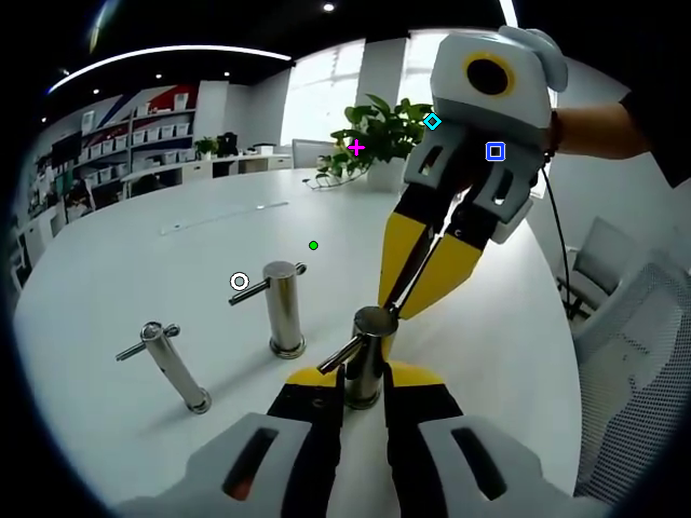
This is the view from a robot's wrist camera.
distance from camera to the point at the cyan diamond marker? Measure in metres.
0.126 m.
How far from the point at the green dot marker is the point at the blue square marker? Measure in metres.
0.250 m.
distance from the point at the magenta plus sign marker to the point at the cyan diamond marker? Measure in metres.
0.687 m.
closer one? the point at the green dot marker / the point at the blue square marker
The point at the blue square marker.
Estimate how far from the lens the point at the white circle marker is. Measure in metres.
0.211 m.
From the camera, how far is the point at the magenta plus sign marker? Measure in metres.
0.733 m.
